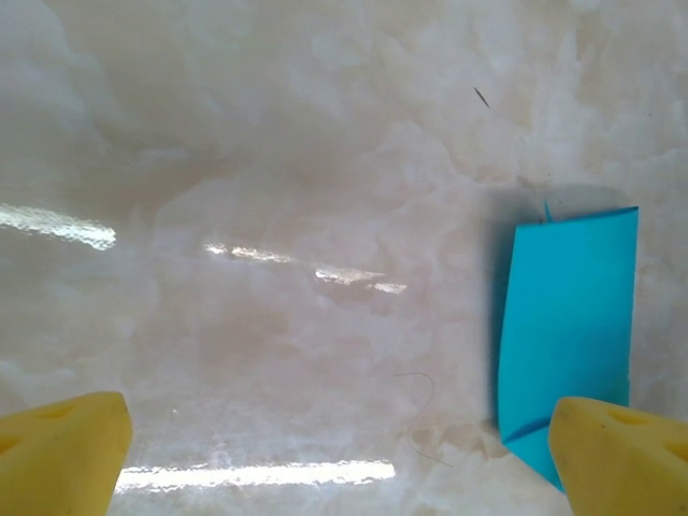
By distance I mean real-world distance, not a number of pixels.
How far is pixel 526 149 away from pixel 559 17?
6.0 cm

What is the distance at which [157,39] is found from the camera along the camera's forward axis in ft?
0.412

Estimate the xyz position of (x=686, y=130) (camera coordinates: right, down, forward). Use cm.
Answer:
(18.8, -7.1, 22.5)

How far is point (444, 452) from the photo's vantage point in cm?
18.6

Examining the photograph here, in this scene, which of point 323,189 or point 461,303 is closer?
point 323,189

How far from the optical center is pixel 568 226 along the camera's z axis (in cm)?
19.4

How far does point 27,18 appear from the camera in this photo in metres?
0.113

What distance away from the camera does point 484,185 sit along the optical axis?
17.7cm

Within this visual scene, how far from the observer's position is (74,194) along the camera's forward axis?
0.401ft

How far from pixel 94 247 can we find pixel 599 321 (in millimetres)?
225

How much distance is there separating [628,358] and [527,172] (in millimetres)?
123

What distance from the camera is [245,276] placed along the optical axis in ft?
0.473

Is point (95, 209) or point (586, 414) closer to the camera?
point (586, 414)

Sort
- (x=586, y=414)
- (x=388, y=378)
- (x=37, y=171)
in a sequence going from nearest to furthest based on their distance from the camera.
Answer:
(x=586, y=414) < (x=37, y=171) < (x=388, y=378)

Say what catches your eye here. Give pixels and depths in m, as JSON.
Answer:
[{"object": "paper", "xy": [570, 333], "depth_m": 0.206}]

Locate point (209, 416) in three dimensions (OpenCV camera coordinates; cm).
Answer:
(-4.4, 5.3, 14.5)

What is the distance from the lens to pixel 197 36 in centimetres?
12.9

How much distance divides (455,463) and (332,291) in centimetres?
10.2
